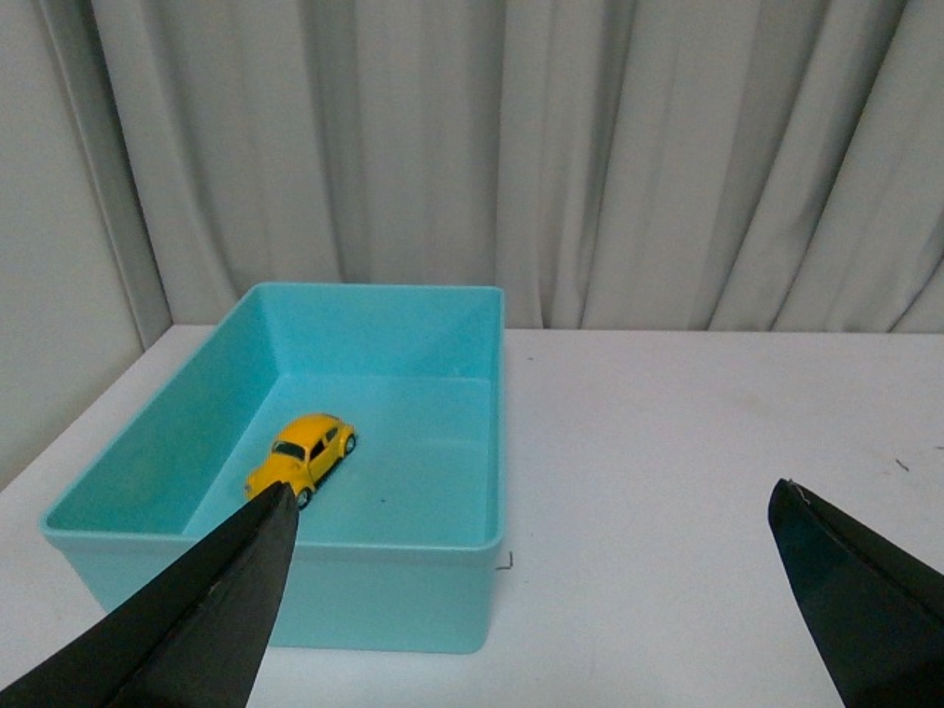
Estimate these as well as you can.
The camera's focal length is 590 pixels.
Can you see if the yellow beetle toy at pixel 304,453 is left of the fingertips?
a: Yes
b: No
a
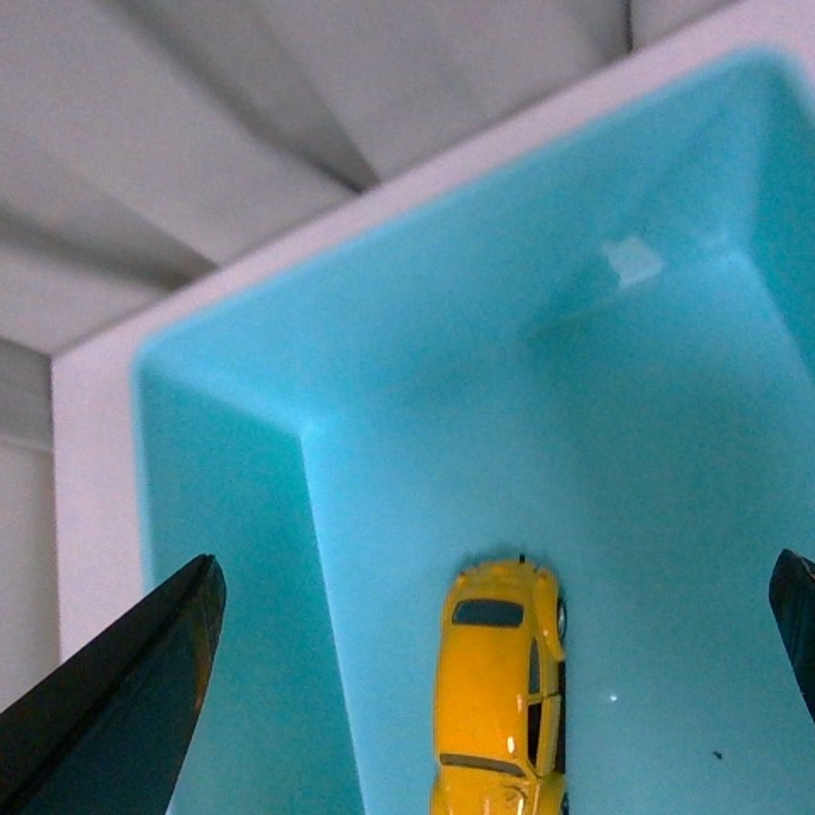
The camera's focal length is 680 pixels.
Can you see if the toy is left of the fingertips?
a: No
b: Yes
a
